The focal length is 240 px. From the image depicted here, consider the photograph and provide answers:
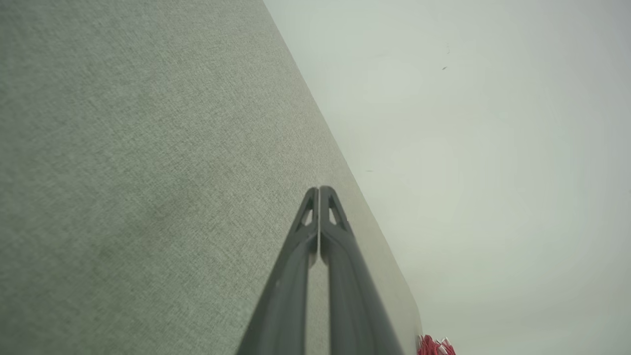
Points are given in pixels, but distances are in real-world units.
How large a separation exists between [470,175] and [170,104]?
0.68 metres

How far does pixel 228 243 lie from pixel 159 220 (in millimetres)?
54

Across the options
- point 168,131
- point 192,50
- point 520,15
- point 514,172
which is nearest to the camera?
point 168,131

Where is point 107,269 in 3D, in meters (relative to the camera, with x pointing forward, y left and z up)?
(0.120, 0.110, -0.043)

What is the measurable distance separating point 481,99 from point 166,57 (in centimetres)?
61.0

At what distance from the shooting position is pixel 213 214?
0.598ft

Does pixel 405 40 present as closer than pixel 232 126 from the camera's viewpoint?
No

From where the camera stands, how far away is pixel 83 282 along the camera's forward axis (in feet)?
0.36

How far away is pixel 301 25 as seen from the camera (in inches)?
20.59

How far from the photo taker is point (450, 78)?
529mm

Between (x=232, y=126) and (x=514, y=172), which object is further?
(x=514, y=172)

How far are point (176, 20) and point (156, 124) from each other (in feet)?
0.40

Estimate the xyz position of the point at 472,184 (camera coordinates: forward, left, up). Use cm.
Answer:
(63.2, -41.2, 0.9)

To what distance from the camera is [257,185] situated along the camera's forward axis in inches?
9.40

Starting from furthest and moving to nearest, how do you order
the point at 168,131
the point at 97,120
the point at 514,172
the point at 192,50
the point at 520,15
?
the point at 514,172
the point at 520,15
the point at 192,50
the point at 168,131
the point at 97,120

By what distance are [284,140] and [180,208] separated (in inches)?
7.36

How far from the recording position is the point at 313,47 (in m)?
0.54

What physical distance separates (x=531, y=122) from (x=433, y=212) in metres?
0.30

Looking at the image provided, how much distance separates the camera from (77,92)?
128 mm

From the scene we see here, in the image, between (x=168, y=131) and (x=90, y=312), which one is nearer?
(x=90, y=312)

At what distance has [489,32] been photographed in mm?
458

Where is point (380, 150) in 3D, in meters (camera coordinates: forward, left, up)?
(0.634, -0.167, 0.099)

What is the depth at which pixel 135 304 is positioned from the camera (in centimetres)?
12.6
